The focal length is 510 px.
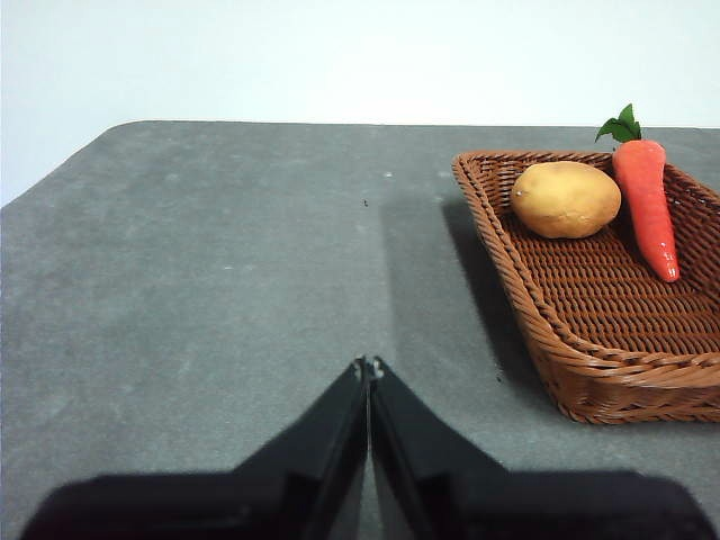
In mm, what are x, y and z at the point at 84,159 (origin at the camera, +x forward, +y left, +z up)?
(588, 324, 128)

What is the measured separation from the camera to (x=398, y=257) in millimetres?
411

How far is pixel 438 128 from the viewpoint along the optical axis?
0.717 m

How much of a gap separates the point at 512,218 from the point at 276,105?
1.339ft

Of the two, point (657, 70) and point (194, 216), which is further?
point (657, 70)

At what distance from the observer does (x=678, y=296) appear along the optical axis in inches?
13.94

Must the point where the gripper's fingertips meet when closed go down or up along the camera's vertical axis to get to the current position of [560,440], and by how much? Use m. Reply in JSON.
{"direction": "down", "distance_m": 0.059}

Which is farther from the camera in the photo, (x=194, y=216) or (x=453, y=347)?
(x=194, y=216)

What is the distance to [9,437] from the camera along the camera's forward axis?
25.2 centimetres

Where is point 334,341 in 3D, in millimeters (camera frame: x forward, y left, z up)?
(320, 21, -44)

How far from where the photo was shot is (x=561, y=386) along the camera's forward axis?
0.257 meters

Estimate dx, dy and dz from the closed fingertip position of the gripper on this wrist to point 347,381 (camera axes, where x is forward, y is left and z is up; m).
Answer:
(-0.020, 0.005, 0.002)

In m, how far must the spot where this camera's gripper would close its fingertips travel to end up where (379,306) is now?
0.221

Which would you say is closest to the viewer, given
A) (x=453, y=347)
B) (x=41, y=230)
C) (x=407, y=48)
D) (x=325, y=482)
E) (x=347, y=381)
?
(x=325, y=482)

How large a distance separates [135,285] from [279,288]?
0.102 meters

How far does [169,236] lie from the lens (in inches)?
16.79

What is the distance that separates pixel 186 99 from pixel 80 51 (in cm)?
14.0

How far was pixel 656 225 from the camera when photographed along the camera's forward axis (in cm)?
38.3

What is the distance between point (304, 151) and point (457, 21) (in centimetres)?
26.4

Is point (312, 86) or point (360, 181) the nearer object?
point (360, 181)

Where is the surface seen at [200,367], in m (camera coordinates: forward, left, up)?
(0.298, 0.097, -0.056)

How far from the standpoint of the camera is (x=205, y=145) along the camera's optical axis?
638 millimetres

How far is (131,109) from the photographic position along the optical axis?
27.70 inches

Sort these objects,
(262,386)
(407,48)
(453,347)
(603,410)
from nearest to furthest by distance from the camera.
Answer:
(603,410)
(262,386)
(453,347)
(407,48)

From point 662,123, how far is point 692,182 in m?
0.416

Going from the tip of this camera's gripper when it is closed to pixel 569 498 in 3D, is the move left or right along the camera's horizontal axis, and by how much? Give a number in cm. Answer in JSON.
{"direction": "right", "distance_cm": 2.1}

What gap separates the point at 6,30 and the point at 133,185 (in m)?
0.340
